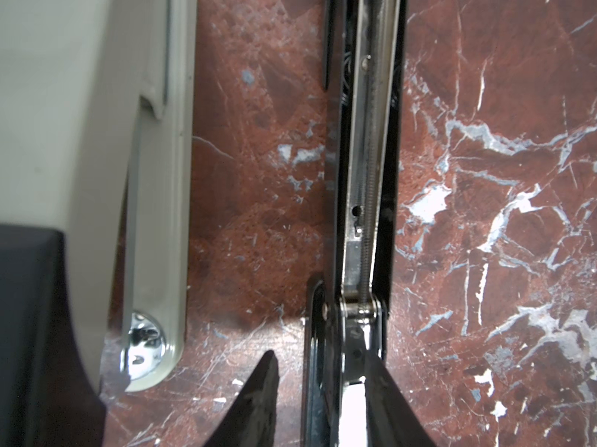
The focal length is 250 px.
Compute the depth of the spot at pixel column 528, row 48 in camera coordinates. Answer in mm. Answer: 107 mm
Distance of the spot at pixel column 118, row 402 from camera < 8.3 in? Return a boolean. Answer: True
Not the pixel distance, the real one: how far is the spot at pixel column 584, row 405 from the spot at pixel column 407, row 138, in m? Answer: 0.19 m
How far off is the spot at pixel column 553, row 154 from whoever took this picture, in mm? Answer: 115 mm
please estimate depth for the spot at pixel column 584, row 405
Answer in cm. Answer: 14 cm
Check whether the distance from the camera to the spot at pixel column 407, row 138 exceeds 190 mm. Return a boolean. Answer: False
